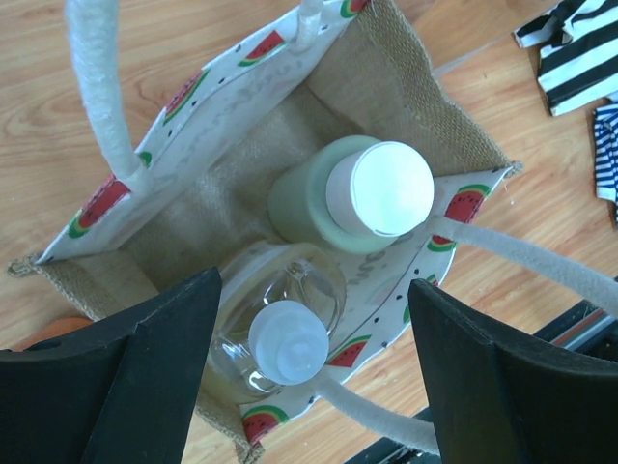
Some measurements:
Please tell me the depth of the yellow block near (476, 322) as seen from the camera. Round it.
not in the image

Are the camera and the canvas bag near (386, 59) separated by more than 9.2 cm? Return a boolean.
true

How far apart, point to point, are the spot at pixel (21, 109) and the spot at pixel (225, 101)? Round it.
17 cm

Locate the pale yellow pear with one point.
not in the image

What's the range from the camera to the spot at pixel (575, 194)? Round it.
43 cm

